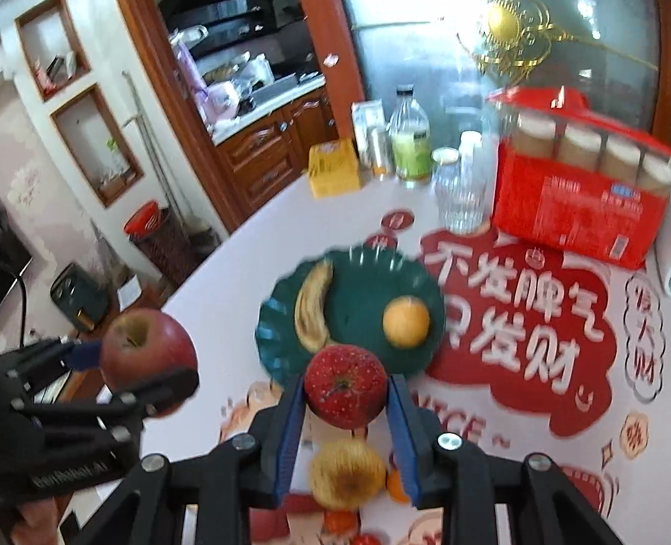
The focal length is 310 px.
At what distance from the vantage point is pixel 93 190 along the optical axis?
1.138m

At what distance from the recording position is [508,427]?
0.836ft

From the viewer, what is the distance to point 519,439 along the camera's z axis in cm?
24.2

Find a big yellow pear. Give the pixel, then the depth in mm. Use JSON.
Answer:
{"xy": [348, 472], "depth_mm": 220}

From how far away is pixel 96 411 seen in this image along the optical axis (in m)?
0.084

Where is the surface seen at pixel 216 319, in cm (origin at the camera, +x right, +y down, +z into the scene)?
(-19.2, 7.2, 46.1)

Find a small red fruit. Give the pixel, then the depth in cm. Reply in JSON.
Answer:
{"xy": [347, 385], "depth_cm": 10.3}

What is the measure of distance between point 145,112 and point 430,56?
1.227 metres

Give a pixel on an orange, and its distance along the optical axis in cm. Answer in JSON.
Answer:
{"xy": [407, 322], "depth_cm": 32.4}

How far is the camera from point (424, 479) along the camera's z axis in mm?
64

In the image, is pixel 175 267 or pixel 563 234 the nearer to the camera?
pixel 563 234

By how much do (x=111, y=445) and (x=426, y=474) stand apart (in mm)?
114

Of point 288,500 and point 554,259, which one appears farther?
point 554,259

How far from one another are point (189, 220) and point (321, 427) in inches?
58.65

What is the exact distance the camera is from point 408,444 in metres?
0.075

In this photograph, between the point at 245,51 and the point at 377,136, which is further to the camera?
the point at 245,51

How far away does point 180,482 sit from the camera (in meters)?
0.058

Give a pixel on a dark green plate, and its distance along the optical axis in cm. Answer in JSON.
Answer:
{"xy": [359, 289], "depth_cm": 42.2}

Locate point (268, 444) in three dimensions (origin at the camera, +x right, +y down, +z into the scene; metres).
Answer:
(-0.019, 0.048, 0.075)

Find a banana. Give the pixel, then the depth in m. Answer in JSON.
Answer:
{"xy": [314, 307], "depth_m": 0.380}

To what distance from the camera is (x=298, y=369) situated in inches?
13.87

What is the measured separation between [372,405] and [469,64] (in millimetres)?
614
